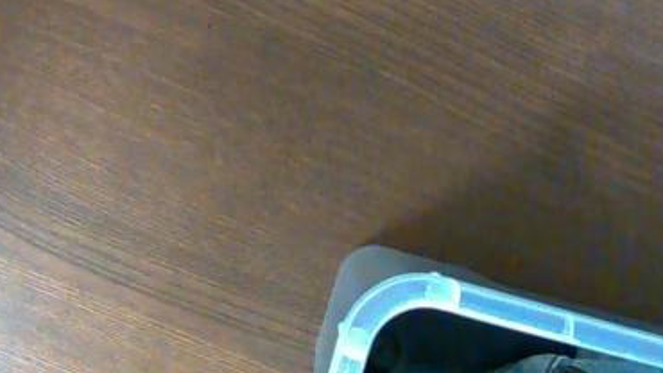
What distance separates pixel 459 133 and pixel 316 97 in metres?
0.083

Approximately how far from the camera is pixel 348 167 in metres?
0.332

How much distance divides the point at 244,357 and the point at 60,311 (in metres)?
0.112

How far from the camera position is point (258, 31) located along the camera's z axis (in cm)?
31.7

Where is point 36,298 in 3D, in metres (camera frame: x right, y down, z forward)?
(-0.173, 0.066, 0.322)

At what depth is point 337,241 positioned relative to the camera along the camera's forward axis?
0.337m

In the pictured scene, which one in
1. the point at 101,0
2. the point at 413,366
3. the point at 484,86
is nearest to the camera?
the point at 413,366

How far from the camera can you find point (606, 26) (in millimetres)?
337

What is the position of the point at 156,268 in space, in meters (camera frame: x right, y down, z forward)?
(-0.102, 0.047, 0.328)

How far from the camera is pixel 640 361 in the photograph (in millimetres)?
214

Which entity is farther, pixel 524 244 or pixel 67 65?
pixel 524 244

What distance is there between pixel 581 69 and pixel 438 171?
96mm

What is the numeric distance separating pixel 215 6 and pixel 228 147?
0.077 m

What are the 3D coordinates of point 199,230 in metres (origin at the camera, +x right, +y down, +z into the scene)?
(-0.076, 0.025, 0.327)

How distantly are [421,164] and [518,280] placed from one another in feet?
0.296

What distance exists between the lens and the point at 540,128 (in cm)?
34.0

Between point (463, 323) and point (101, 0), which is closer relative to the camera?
point (463, 323)

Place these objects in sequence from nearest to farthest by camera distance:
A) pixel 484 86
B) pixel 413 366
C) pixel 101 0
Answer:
pixel 413 366
pixel 101 0
pixel 484 86

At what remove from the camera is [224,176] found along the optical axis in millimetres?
325

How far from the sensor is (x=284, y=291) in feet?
1.107

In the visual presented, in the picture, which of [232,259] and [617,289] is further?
[617,289]

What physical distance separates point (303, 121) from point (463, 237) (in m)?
0.114

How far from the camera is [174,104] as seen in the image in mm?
317
